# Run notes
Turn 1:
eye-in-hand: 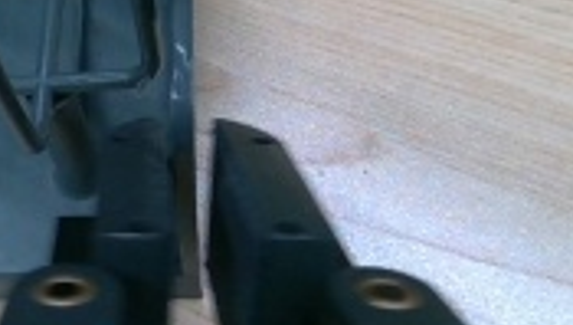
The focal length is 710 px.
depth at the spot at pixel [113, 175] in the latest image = 90mm
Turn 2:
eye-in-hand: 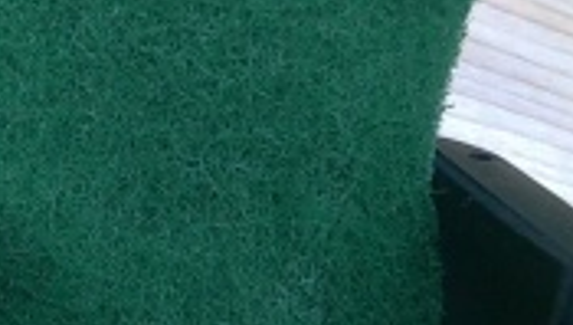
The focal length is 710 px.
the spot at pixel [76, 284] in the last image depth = 79mm
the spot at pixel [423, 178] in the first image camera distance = 147mm
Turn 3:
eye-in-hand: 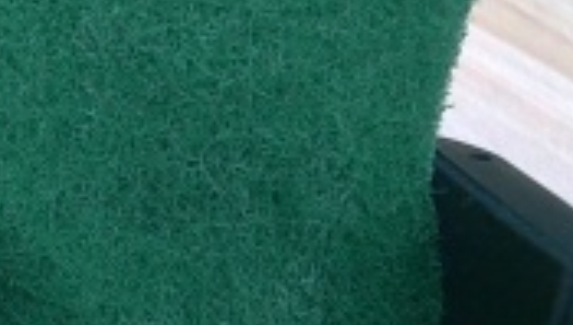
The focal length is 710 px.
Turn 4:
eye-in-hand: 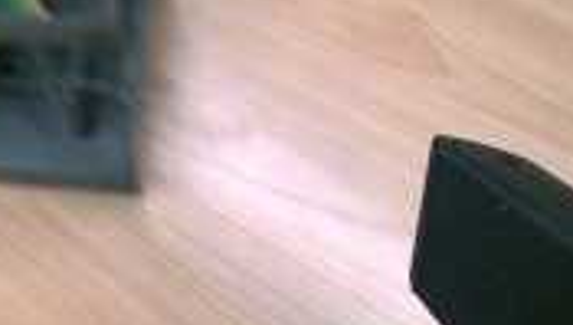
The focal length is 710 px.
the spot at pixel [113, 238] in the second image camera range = 80mm
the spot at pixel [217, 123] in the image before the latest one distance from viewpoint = 82mm
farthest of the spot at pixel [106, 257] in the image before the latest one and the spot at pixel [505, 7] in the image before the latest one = the spot at pixel [505, 7] in the image before the latest one
